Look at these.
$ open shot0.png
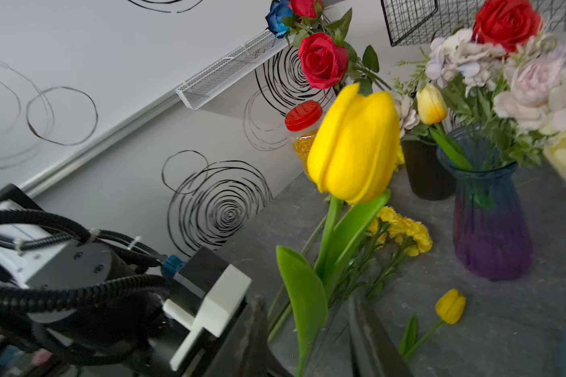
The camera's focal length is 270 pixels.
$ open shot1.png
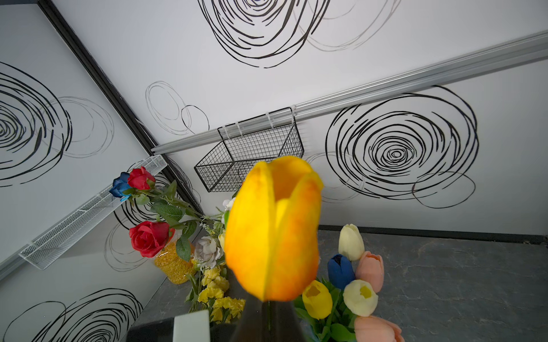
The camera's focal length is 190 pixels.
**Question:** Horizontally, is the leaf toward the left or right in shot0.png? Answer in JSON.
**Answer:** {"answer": "right"}

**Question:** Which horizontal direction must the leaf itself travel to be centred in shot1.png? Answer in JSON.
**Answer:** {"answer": "right"}

